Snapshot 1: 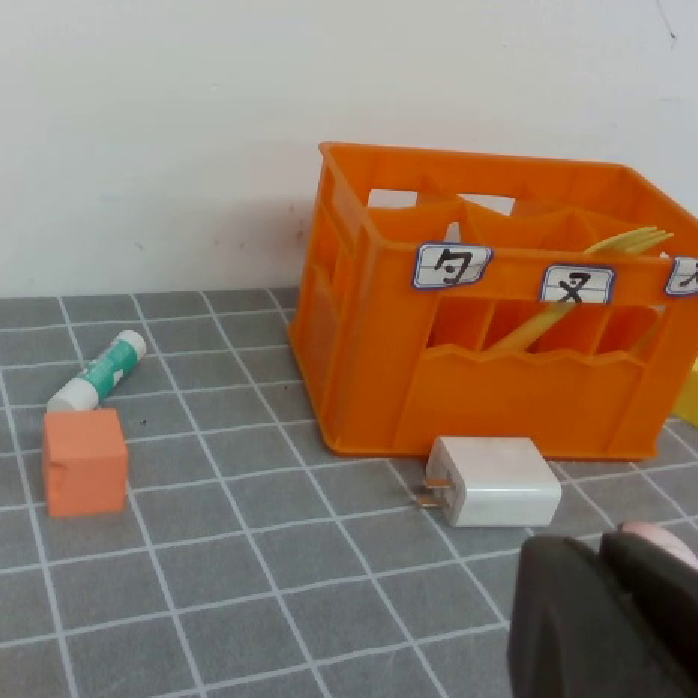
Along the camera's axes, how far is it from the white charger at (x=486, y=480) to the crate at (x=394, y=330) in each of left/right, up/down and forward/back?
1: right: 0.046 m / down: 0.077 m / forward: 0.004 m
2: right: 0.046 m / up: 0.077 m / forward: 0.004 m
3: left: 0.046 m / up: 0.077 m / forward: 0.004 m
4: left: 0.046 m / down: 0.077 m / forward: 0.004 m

3

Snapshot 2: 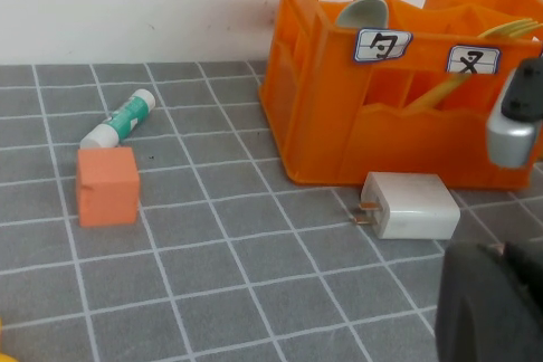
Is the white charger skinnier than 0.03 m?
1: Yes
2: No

2

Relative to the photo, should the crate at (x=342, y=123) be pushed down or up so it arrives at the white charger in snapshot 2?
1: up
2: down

2

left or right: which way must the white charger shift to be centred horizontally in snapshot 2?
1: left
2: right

1

